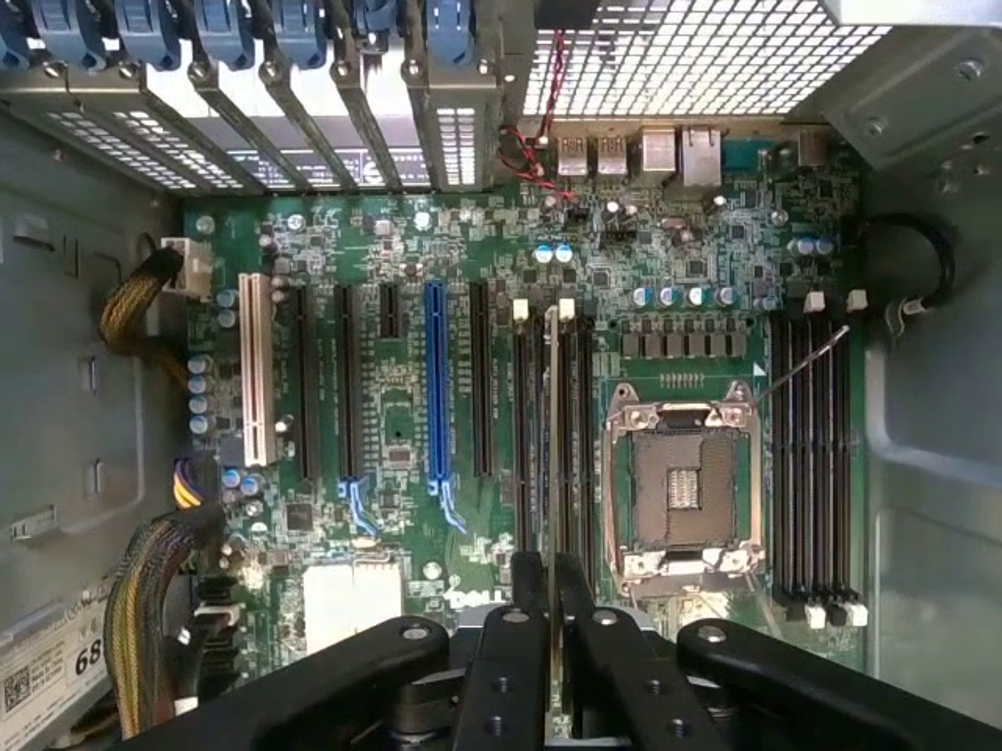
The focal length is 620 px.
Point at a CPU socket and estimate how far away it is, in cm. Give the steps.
Pixel: (684, 487)
Opposite edges: (680, 402), (684, 576)
Apparent size = √((684 - 680)² + (576 - 402)²) = 174 px
Real size ≈ 8.3 cm
Depth = focal length × real size / apparent size = 620 × 8.3 / 174 = 29.6 cm
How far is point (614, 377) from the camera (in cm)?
29.1
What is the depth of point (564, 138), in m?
0.269
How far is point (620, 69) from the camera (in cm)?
20.8
